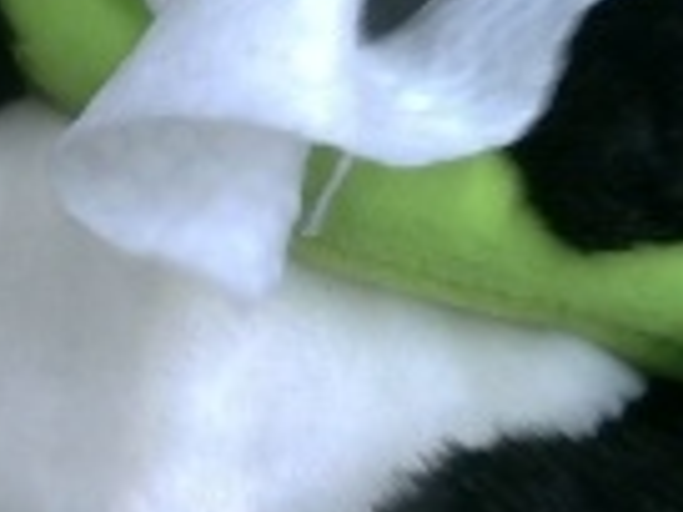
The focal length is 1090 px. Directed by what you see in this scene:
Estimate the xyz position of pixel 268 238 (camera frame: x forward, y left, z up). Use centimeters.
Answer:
(10.0, 0.7, 0.2)

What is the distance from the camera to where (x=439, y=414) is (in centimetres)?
10.9

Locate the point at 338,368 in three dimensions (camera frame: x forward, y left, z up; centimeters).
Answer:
(10.8, 0.1, -1.1)

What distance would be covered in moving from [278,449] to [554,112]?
0.041 metres

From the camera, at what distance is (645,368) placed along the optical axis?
10.6cm

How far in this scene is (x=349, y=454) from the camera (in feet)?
0.343

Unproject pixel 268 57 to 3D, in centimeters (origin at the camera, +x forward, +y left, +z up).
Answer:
(8.8, 0.6, 1.6)

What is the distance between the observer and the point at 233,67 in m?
0.087

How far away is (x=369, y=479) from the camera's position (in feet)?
0.338

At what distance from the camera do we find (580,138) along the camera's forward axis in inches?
4.28

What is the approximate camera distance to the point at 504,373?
112 millimetres

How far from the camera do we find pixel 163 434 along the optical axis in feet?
0.331

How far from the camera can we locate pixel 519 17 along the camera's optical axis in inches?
4.37

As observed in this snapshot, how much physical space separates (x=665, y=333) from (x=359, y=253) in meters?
0.028
